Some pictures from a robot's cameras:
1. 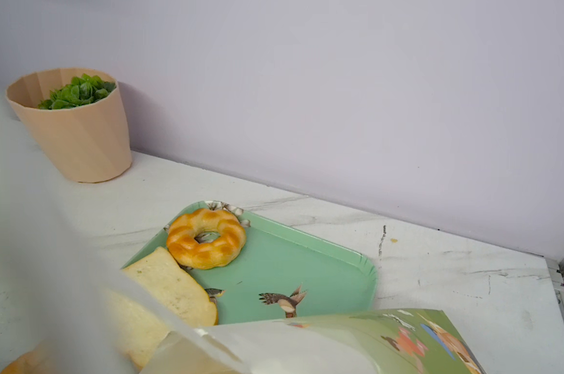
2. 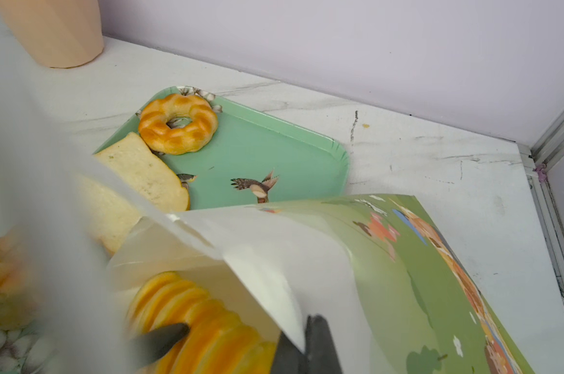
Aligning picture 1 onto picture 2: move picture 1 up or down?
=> up
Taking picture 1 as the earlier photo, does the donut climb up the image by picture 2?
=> yes
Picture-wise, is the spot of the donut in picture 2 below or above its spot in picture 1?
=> above
